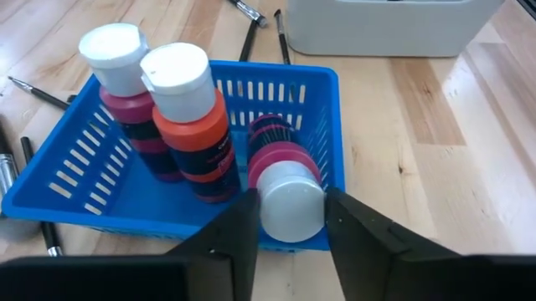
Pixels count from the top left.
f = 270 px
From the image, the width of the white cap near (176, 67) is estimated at twenty-five millimetres.
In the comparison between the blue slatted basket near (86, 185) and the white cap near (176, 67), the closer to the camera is the white cap.
